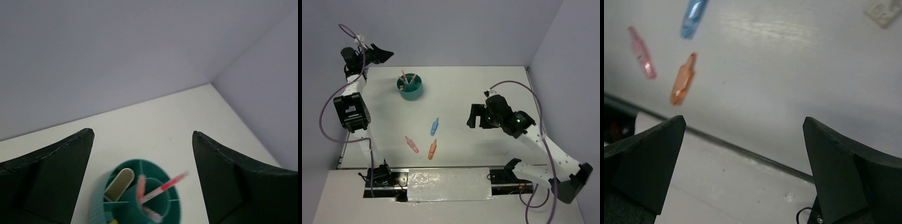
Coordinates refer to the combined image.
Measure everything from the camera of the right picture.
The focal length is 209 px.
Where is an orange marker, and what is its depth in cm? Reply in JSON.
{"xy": [682, 79], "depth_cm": 39.5}
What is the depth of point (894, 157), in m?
0.079
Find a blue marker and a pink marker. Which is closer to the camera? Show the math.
Blue marker: pixel (694, 7), depth ≈ 35.6 cm
Pink marker: pixel (641, 52), depth ≈ 42.2 cm
Compare the depths: 35.6 < 42.2
Closer: blue marker
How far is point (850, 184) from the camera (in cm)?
8.0
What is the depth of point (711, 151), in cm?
40.4
